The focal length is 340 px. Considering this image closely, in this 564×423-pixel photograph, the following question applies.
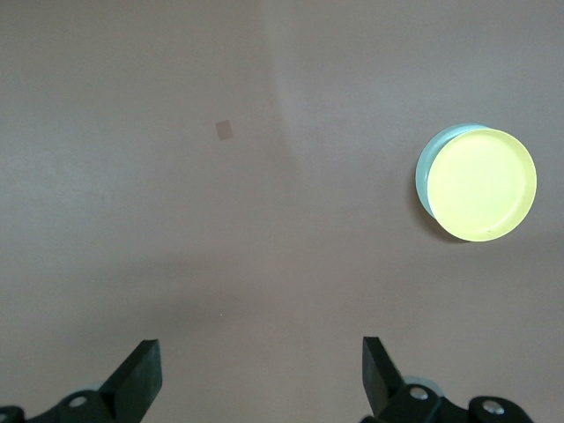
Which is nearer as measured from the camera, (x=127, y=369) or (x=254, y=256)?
(x=127, y=369)

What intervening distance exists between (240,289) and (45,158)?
0.39 metres

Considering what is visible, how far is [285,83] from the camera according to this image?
0.56 meters

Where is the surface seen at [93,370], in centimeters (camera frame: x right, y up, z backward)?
(-34.1, -27.7, -60.5)

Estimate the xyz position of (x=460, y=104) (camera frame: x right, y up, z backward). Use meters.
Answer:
(0.299, 0.189, -0.578)

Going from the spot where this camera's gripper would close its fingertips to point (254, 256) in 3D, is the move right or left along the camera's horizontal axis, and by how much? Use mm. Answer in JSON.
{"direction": "left", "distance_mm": 42}

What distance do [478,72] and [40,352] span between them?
90.2cm

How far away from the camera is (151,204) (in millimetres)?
578

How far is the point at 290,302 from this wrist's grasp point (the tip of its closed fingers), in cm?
44.8

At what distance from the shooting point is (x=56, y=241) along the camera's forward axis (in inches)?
22.81

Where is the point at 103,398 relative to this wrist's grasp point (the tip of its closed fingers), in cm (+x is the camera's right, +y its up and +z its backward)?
(-4.9, 0.2, 5.3)

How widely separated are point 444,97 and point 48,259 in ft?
2.40

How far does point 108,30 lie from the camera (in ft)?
1.80

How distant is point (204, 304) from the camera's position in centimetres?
59.8

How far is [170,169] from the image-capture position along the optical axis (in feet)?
1.88

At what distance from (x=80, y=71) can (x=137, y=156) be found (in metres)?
0.16

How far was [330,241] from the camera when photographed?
0.59 meters

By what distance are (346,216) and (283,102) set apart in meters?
0.22

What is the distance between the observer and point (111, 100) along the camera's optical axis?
55.9 centimetres

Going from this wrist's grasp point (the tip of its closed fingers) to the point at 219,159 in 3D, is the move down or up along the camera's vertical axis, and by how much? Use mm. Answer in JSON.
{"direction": "up", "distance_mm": 157}

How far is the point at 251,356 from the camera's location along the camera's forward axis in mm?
611

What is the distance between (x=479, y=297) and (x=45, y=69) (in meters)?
0.84

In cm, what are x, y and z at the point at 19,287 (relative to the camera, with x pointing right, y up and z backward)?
(-45.8, -12.5, -58.5)

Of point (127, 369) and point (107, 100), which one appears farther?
point (107, 100)

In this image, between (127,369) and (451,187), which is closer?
(127,369)
